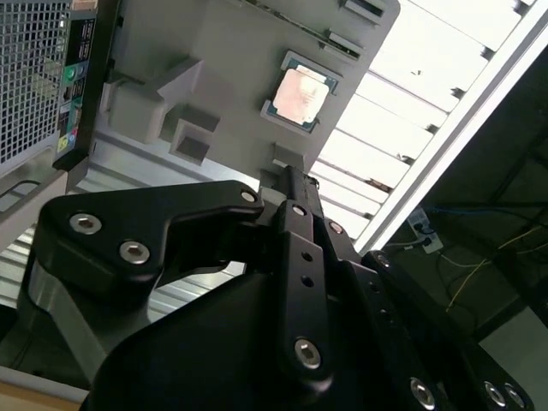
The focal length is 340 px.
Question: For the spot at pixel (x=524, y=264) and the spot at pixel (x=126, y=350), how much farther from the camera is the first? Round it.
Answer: 140 cm

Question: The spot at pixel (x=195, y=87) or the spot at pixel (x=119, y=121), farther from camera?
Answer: the spot at pixel (x=195, y=87)

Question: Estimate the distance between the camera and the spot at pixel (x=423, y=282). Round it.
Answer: 155 cm

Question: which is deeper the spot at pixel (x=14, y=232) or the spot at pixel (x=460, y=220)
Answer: the spot at pixel (x=460, y=220)

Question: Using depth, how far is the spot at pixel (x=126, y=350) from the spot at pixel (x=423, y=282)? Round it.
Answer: 169 cm

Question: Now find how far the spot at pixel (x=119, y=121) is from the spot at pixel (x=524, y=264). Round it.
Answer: 176 cm

